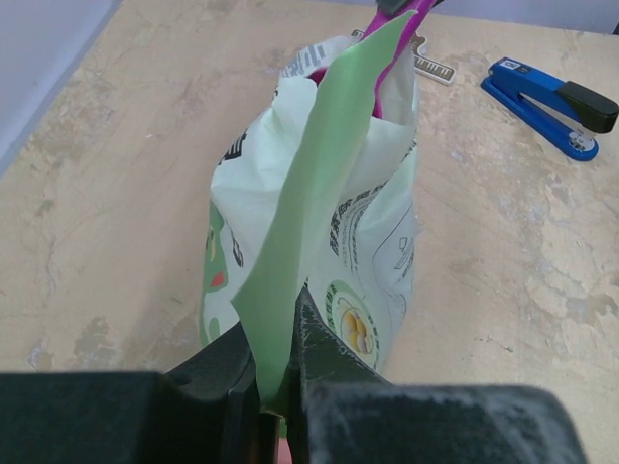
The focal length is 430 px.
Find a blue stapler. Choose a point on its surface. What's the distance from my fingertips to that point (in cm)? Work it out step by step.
Where the fingertips would meet: at (288, 299), depth: about 14.8 cm
Blue stapler: at (516, 81), depth: about 49.0 cm
Ahead = object depth - fingertip depth = 49.0 - 14.8 = 34.2 cm
Right of the fingertips: about 24.2 cm
Down from the fingertips: about -19.0 cm
Total distance = sqrt(ahead^2 + right^2 + down^2) = sqrt(34.2^2 + 24.2^2 + (-19.0)^2) = 46.0 cm
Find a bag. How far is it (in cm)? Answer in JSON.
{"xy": [305, 187], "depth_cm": 11.0}
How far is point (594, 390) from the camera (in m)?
0.359
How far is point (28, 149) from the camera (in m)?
0.503
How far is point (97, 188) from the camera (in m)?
0.473
